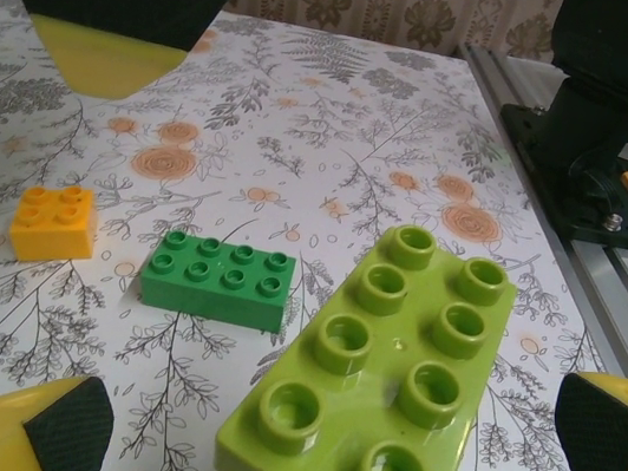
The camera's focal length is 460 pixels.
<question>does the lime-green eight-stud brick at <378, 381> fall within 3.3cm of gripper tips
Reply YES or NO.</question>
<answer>YES</answer>
